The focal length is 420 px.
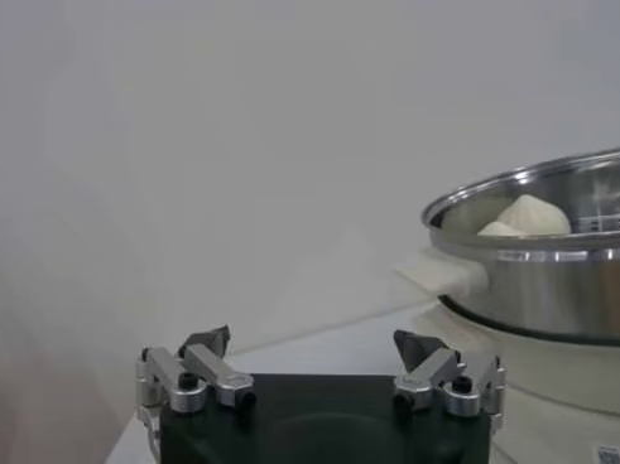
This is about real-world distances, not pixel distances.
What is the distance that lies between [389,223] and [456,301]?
1.102ft

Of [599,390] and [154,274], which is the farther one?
[154,274]

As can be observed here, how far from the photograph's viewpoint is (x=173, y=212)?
26.22 inches

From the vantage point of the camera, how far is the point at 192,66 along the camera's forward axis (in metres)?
0.62

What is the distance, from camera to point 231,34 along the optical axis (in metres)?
0.61

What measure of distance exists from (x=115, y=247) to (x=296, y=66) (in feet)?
1.35

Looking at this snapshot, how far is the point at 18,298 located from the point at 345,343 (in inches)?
22.11

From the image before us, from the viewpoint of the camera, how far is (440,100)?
64.1cm

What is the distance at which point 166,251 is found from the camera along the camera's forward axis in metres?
0.68

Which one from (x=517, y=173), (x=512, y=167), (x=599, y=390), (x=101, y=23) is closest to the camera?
(x=599, y=390)

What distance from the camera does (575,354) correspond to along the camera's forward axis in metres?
0.28

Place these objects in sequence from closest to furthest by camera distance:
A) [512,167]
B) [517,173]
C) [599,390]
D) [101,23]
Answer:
1. [599,390]
2. [517,173]
3. [101,23]
4. [512,167]

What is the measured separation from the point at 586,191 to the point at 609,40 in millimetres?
315

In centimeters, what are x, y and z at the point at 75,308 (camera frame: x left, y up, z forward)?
(40.5, -13.1, 69.8)

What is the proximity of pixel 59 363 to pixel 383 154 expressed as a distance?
2.193 feet

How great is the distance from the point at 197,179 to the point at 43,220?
0.871ft

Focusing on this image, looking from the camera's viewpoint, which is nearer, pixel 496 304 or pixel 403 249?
pixel 496 304

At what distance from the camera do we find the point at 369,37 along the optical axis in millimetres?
615

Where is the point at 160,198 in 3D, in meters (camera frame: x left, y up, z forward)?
(0.240, 0.054, 0.660)

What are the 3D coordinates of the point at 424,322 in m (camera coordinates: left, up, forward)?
(-0.107, -0.084, 0.390)

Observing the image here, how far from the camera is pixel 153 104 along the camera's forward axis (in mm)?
627

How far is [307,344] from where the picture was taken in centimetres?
68.9

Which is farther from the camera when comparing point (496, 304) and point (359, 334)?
point (359, 334)
